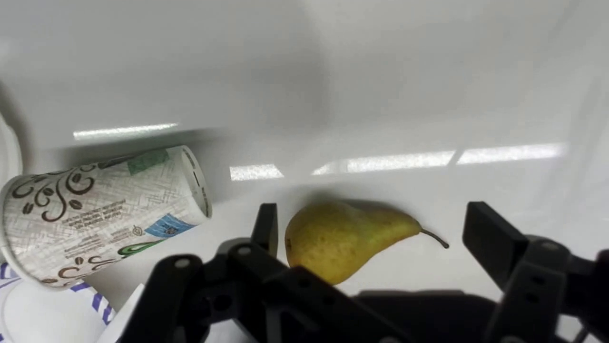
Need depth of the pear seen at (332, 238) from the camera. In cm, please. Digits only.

25

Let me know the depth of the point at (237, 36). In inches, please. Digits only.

11

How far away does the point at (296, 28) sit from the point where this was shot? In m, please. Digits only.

0.27

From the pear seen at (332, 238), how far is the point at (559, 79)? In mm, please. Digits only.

229

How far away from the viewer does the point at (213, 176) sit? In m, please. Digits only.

0.30

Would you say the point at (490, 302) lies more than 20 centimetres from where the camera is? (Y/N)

N

